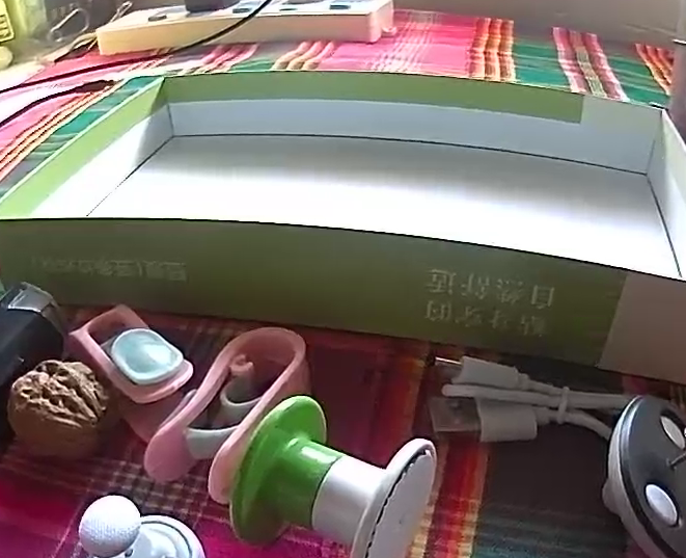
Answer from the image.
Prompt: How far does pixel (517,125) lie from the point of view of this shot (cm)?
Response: 28.0

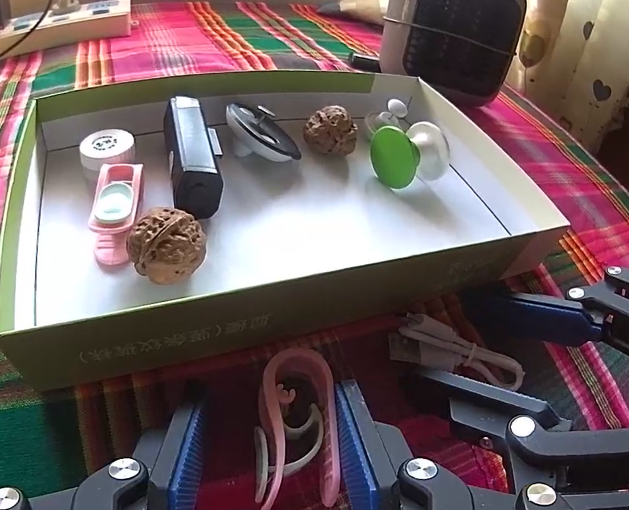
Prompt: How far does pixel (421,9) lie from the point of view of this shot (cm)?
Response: 27.0

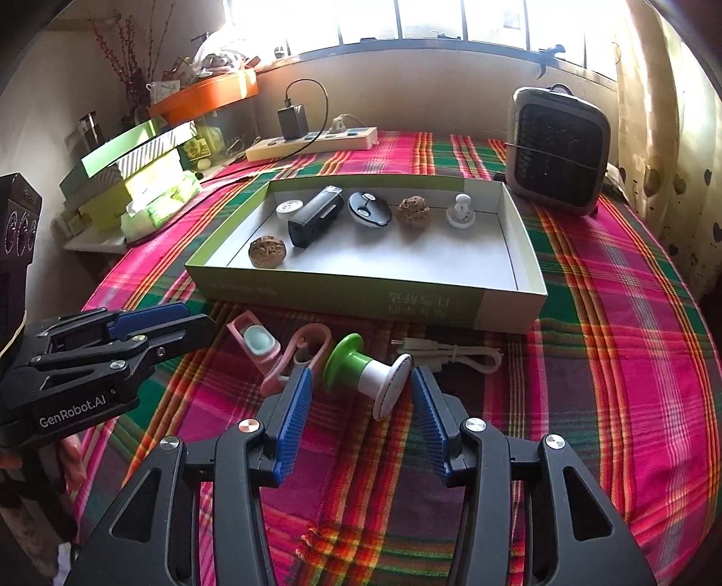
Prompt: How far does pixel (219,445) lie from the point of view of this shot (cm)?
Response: 6.6

